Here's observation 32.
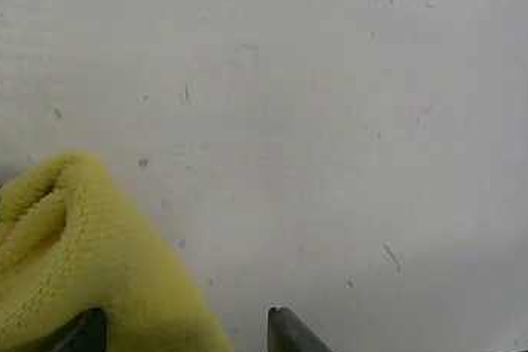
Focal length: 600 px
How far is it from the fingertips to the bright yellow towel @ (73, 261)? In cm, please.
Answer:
3.5 centimeters
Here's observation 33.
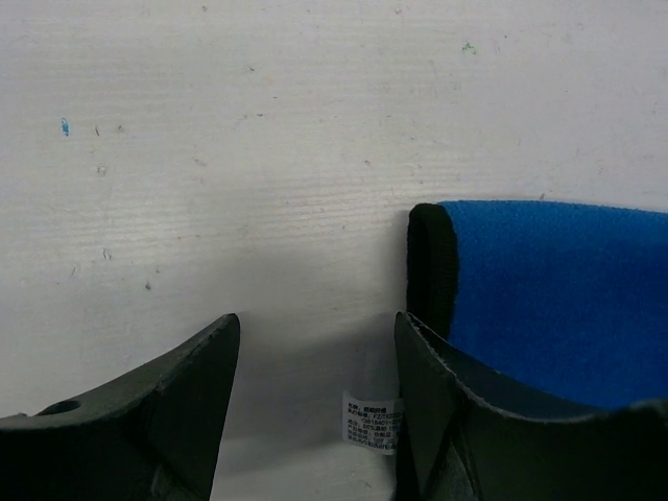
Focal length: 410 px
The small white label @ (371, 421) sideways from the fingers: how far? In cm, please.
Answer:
right 2.0 centimeters
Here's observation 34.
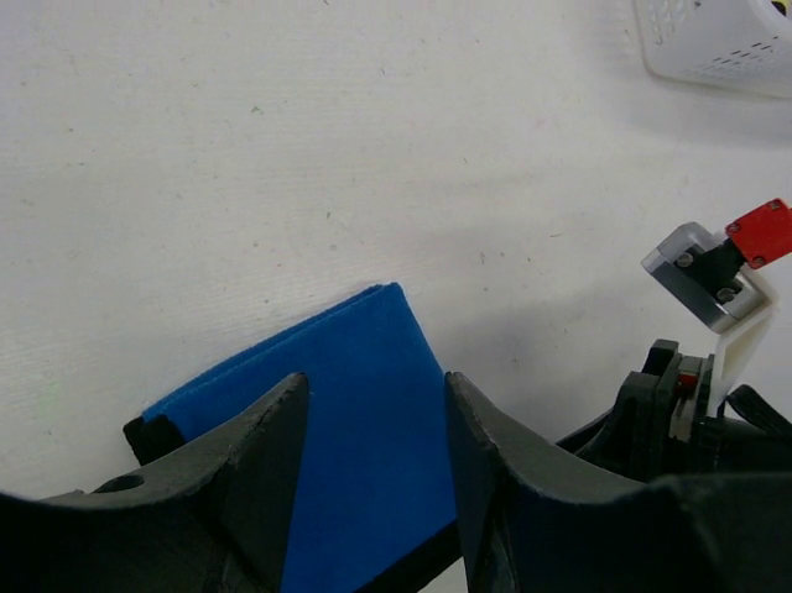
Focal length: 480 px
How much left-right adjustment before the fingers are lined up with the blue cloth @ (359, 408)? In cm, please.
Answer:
left 1.4 centimeters
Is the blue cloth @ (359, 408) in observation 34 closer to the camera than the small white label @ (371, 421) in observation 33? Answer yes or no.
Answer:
no
